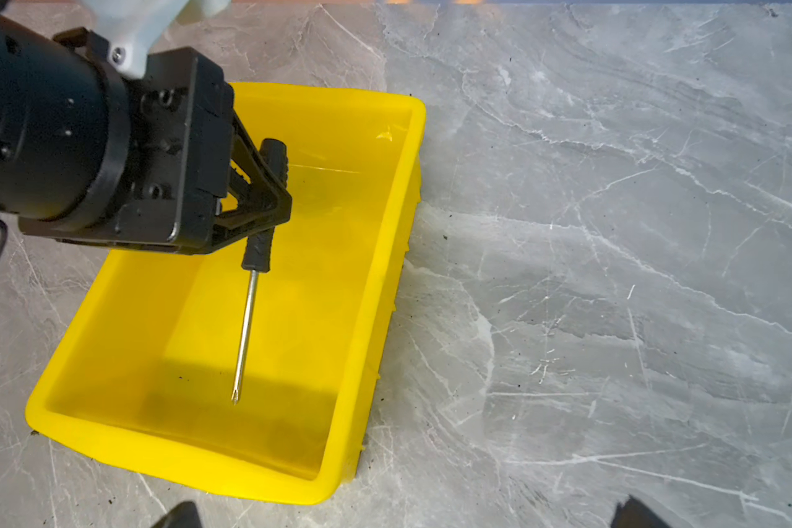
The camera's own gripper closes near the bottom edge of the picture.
How far across, left or right, is the yellow bin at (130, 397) from the jaws? Use a full sentence.

The lateral move that lines the hand up with the yellow bin is 18.5 centimeters left.

How far do the fingertips need to slide left or right to match up with the screwdriver? Use a full sentence.

Seen from the wrist camera, the screwdriver is offset from the fingertips by 8.3 centimeters left.

How far forward until the jaws are level with the yellow bin? Use a full sentence.

The fingertips would draw level with the yellow bin after a forward move of 16.0 centimeters.

What's the along-axis gap between the gripper tips and the screwdriver? Use a full sentence.

The gripper's remaining advance to be level with the screwdriver is 16.0 centimeters.

